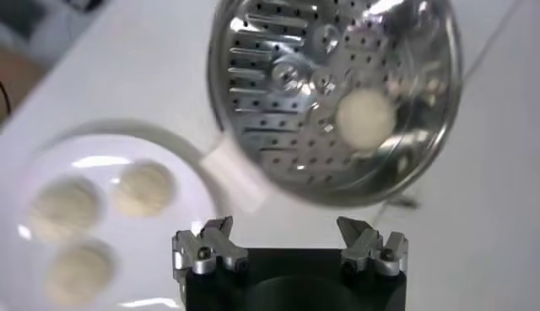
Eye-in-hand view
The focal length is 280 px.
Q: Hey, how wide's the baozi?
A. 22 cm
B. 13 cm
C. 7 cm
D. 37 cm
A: C
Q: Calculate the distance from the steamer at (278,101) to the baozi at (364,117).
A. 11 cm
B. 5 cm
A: A
